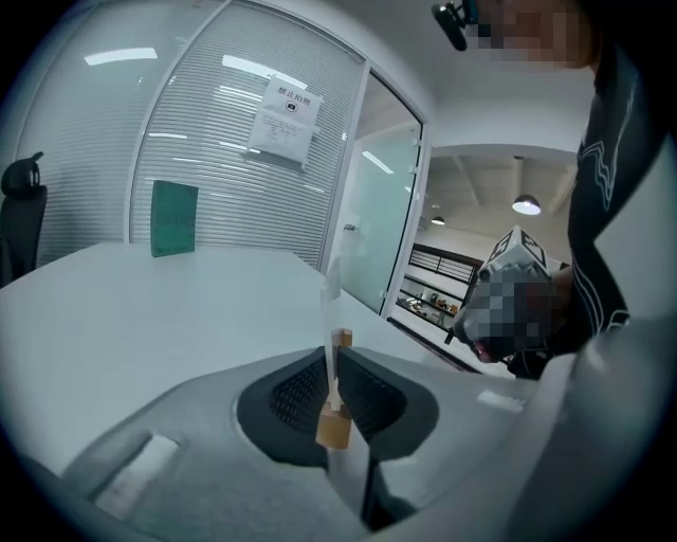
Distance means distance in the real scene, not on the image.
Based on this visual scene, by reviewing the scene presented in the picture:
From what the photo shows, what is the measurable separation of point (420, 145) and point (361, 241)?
4.389 ft

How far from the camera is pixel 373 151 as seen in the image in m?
1.821

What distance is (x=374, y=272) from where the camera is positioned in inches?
73.98

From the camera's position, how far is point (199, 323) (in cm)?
20.2

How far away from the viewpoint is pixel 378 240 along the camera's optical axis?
184.6 centimetres

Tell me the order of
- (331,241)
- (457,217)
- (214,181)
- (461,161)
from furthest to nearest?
(457,217)
(461,161)
(331,241)
(214,181)

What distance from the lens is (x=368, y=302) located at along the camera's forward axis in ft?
6.371

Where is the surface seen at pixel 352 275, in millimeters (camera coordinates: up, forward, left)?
(-100, 2161, -222)

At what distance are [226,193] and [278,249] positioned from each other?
15.62 inches

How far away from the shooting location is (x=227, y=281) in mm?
365

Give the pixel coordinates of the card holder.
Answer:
[329, 291]

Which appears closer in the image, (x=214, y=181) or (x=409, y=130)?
(x=214, y=181)

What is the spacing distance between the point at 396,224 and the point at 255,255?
147.7 centimetres

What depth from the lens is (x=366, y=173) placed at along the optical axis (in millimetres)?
1945

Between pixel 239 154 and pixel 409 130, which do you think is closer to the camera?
pixel 239 154

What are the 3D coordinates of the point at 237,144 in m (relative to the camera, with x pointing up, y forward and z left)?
(0.599, 0.581, 0.477)

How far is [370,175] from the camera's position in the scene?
1.891 m

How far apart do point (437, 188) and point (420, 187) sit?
4211 mm
